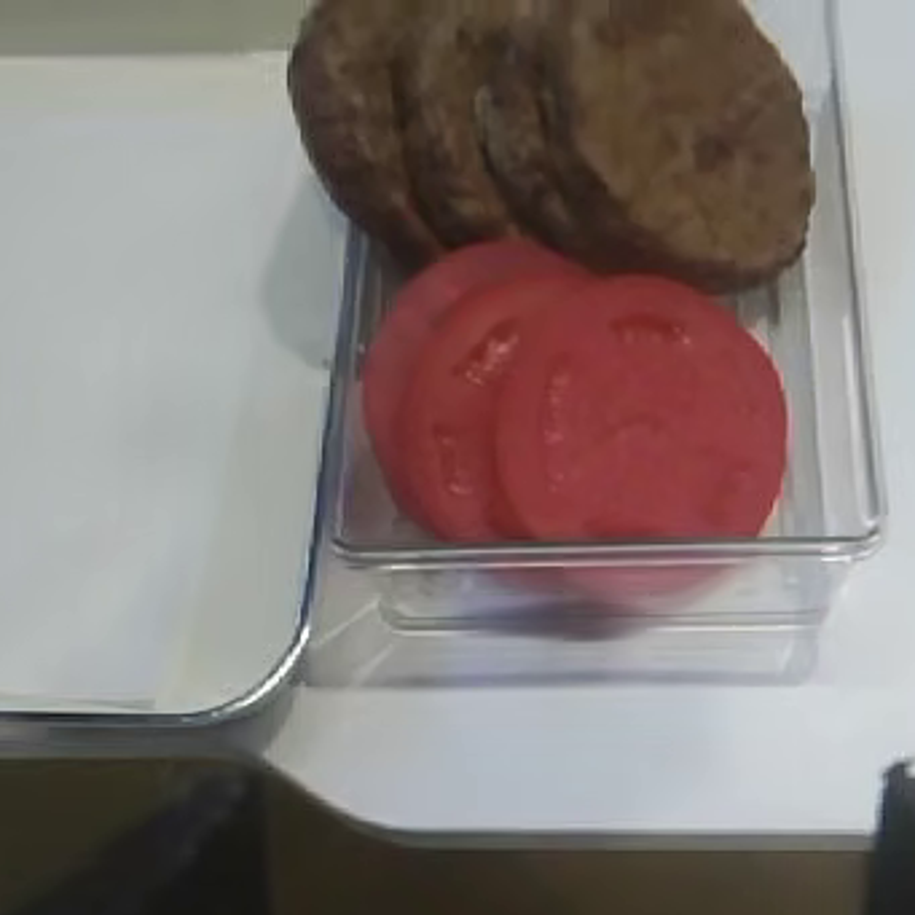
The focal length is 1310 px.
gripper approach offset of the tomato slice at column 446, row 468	8.4 inches.
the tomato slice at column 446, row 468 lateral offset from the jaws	Left by 1.2 inches.
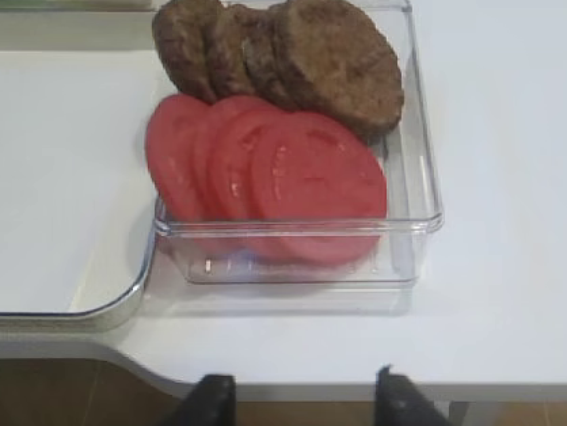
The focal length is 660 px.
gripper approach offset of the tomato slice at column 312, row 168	9.2 inches.
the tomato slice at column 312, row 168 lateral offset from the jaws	Right by 0.2 inches.
